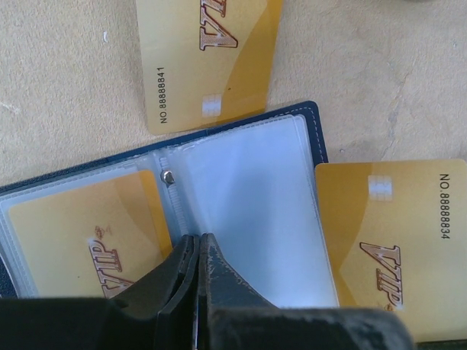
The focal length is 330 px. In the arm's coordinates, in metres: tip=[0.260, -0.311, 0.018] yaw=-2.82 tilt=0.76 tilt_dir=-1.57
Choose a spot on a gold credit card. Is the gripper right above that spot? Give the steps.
Gold credit card: at (91, 232)
Where the gripper would land: (196, 237)
Error right in the image ≈ -0.046 m
Error up in the image ≈ 0.009 m
Image right, in the arm's axes = (cos(yaw), sin(yaw)) = (cos(-2.82), sin(-2.82)) = (-0.949, -0.316)
Image up, in the arm's axes = (-sin(yaw), cos(yaw)) = (0.316, -0.949)
Move = error right × image right + error up × image up = -0.046 × (-0.949, -0.316) + 0.009 × (0.316, -0.949) = (0.046, 0.006) m
Target = tip + move = (0.260, -0.311) + (0.046, 0.006) = (0.306, -0.305) m
Distance to move = √(0.046² + 0.006²) = 0.046 m
Lined up (within 0.02 m)? 0.046 ≥ 0.02, so no
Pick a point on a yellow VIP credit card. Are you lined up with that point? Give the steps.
Yellow VIP credit card: at (394, 202)
Where the gripper would land: (196, 237)
Error right in the image ≈ 0.066 m
Error up in the image ≈ 0.022 m
Image right, in the arm's axes = (cos(yaw), sin(yaw)) = (cos(-2.82), sin(-2.82)) = (-0.949, -0.316)
Image up, in the arm's axes = (-sin(yaw), cos(yaw)) = (0.316, -0.949)
Move = error right × image right + error up × image up = 0.066 × (-0.949, -0.316) + 0.022 × (0.316, -0.949) = (-0.056, -0.042) m
Target = tip + move = (0.260, -0.311) + (-0.056, -0.042) = (0.204, -0.353) m
Distance to move = √((-0.056)² + (-0.042)²) = 0.070 m
Lined up (within 0.02 m)? 0.070 ≥ 0.02, so no
